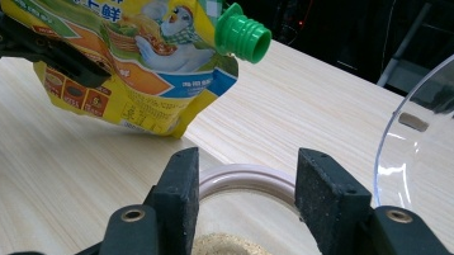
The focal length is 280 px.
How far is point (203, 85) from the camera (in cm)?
19.2
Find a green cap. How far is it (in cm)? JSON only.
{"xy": [244, 32], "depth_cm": 12.9}
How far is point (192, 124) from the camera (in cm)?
31.0
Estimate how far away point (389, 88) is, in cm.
152.7
